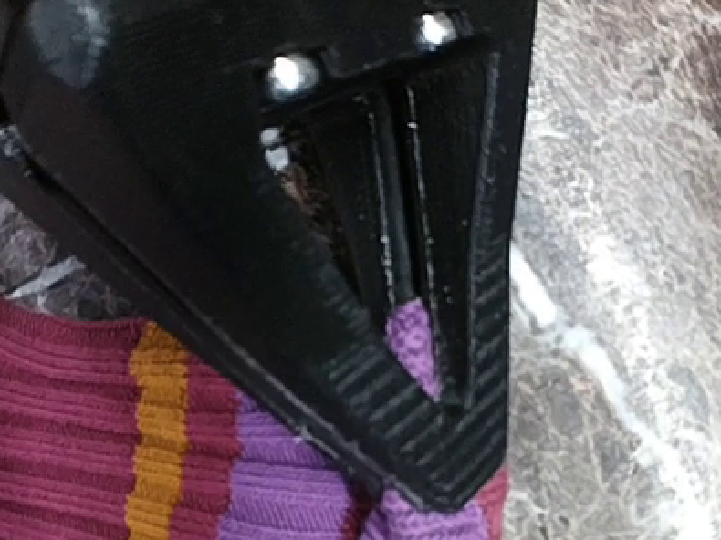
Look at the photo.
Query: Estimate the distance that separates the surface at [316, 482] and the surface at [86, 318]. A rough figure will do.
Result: Roughly 6 centimetres
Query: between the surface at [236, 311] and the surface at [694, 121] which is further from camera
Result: The surface at [694, 121]
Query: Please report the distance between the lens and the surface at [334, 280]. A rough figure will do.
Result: Roughly 6 centimetres
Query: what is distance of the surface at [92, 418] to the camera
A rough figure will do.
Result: Roughly 11 centimetres
